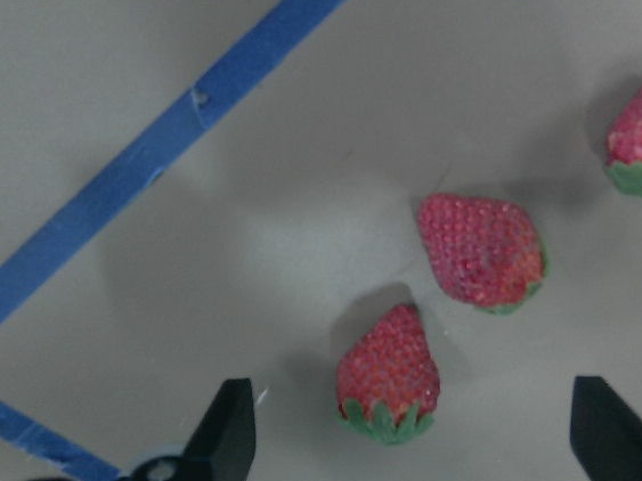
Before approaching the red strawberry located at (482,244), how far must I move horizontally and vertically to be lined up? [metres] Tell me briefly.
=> 0.017 m to the right and 0.046 m up, roughly.
